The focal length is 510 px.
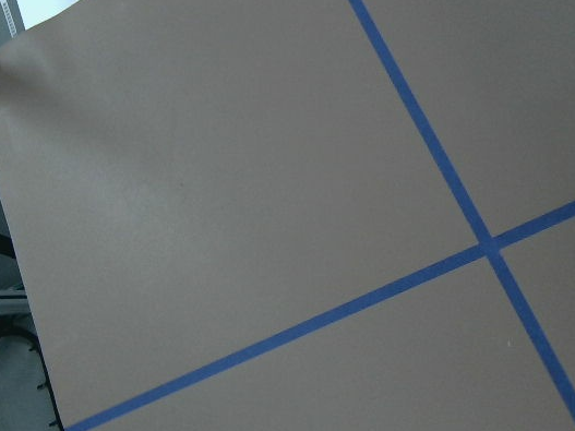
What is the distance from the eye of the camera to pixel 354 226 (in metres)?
0.400

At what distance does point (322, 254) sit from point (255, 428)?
14.6cm

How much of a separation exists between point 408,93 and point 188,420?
321mm

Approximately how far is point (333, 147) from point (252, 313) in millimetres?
151

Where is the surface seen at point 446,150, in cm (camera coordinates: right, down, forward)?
(12.2, -5.0, 38.4)

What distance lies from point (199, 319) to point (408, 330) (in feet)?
0.570

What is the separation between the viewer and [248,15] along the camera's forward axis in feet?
1.490

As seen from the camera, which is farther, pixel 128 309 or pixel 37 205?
pixel 37 205

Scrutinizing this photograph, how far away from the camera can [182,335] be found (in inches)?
17.18

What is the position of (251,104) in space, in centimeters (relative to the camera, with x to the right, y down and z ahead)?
(-3.1, -9.7, 44.2)

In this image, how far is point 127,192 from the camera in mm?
472

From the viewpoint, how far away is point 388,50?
408 millimetres

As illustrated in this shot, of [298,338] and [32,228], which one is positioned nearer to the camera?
[298,338]

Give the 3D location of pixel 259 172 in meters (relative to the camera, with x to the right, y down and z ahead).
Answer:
(-0.024, -0.036, 0.432)

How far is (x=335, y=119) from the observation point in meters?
0.416

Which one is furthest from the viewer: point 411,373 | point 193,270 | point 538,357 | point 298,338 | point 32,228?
point 32,228

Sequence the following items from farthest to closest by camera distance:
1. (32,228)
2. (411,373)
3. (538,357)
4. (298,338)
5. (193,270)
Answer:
(32,228), (193,270), (298,338), (411,373), (538,357)

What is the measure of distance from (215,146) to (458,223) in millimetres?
215

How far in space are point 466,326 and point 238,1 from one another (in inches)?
13.35

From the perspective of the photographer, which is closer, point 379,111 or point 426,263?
point 426,263

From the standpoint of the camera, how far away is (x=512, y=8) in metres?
0.380

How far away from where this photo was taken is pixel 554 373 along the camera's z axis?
34.3cm

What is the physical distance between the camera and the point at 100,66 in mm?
500
